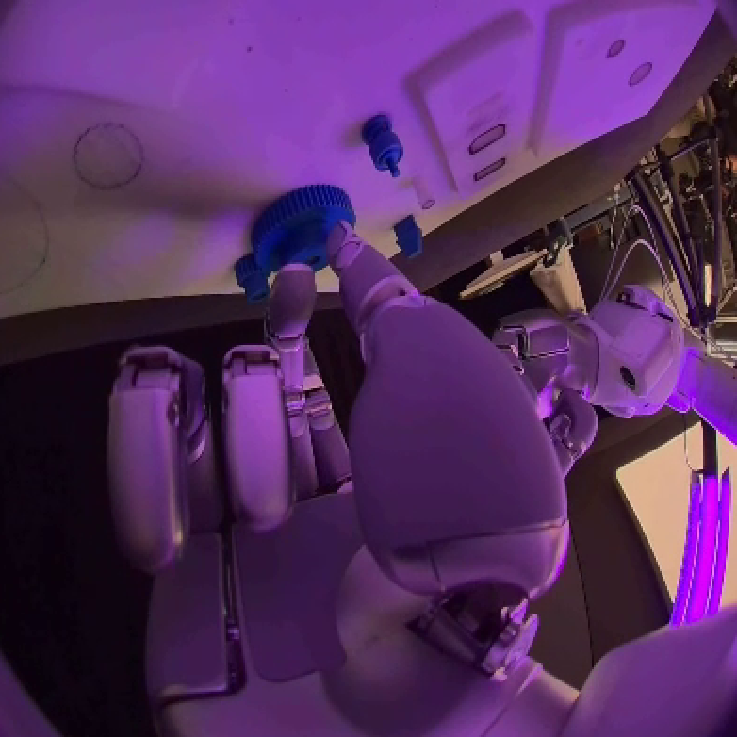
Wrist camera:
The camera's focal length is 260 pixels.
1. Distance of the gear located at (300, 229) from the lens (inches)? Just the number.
4.5
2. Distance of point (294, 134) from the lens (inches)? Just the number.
3.0
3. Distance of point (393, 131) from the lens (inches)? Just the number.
3.6
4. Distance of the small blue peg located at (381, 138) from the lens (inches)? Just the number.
3.3
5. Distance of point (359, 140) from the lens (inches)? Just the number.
3.6
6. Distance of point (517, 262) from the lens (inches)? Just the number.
49.4
